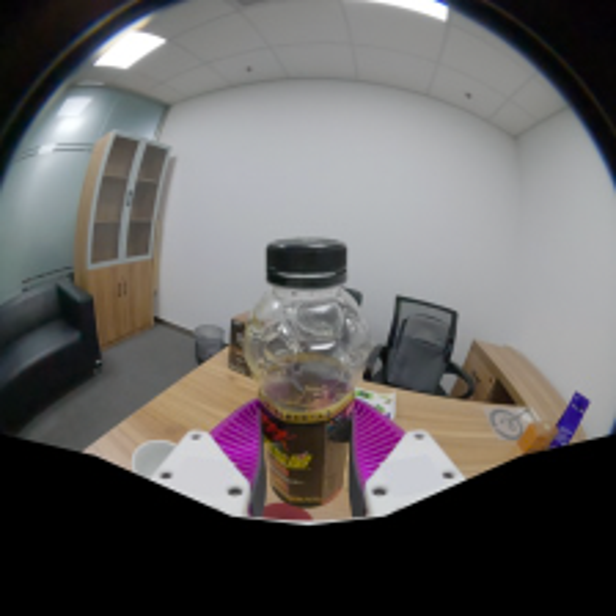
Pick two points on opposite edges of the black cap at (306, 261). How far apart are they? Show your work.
Real size: about 1.8 cm
Edges: (306, 240), (306, 287)
Apparent size = 287 - 240 = 47 px
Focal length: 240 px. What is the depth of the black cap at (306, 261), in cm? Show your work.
Depth = focal length * real size / apparent size = 240 * 1.8 / 47 = 9.2 cm
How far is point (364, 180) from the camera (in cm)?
149.1
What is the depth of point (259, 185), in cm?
167.6
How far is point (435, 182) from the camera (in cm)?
136.1
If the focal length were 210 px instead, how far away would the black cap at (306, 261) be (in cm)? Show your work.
Depth = focal length * real size / apparent size = 210 * 1.8 / 47 = 8.0 cm
